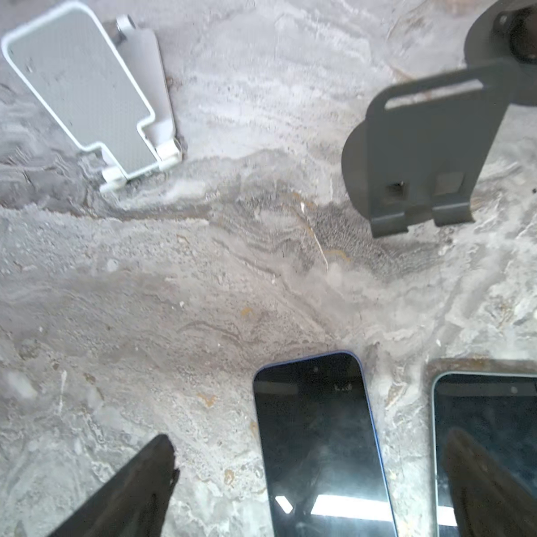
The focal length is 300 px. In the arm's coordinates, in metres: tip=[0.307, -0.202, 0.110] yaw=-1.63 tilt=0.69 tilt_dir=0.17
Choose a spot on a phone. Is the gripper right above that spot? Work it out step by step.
Phone: at (327, 487)
Where the gripper would land: (333, 398)
Offset right in the picture: about -0.006 m
Offset up in the picture: about -0.049 m
Picture right, in the arm's axes = (cos(yaw), sin(yaw)) = (cos(-1.63), sin(-1.63)) = (-0.059, -0.998)
Picture up, in the arm's axes = (-sin(yaw), cos(yaw)) = (0.998, -0.059)
Move = offset right * picture right + offset up * picture up = -0.006 * (-0.059, -0.998) + (-0.049) * (0.998, -0.059) = (-0.049, 0.009) m
Target = tip + move = (0.307, -0.202) + (-0.049, 0.009) = (0.258, -0.193) m
Distance to move = sqrt((-0.049)^2 + 0.009^2) = 0.050 m
Lined up (within 0.02 m)? 0.050 >= 0.02, so no
